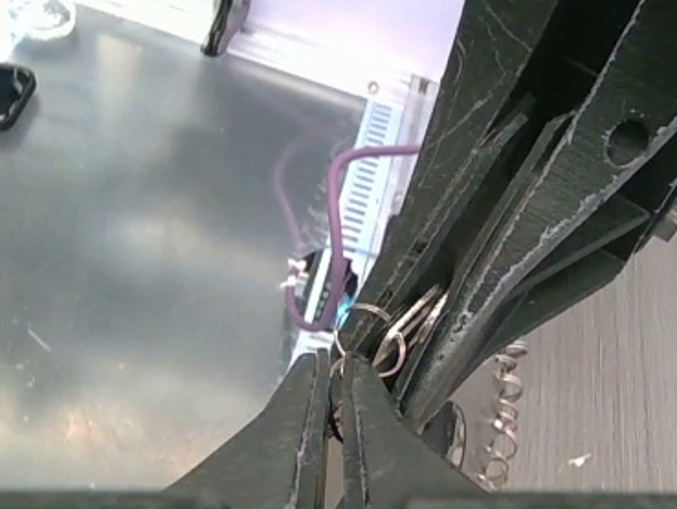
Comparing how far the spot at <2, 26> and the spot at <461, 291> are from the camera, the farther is the spot at <2, 26>.
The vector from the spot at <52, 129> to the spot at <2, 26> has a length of 0.14 metres.
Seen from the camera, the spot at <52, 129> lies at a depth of 0.64 metres.
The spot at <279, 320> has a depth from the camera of 0.57 metres.
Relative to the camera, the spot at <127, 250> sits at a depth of 0.58 metres.
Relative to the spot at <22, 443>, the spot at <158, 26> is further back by 0.29 metres.
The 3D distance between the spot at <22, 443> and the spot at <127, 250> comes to 0.17 metres.
